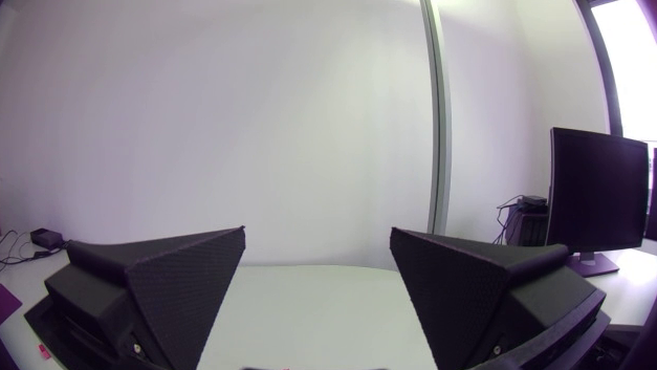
- the point at x=510, y=69 depth from viewpoint (cm): 109
- measured distance the point at x=330, y=268 to the point at x=421, y=332 (cm): 45
- measured depth of the point at x=524, y=128 (cm): 116
- the point at x=421, y=332 range from camera (cm): 47
- the point at x=158, y=208 observed depth (cm): 74
- depth to the point at x=270, y=91 (cm): 79
- distance camera to the point at x=330, y=268 (cm): 85
